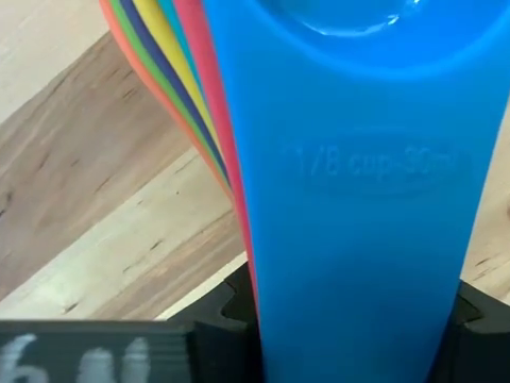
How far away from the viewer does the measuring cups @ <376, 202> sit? 5 cm
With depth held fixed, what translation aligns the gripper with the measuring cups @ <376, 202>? Right: 0 cm; up: 4 cm
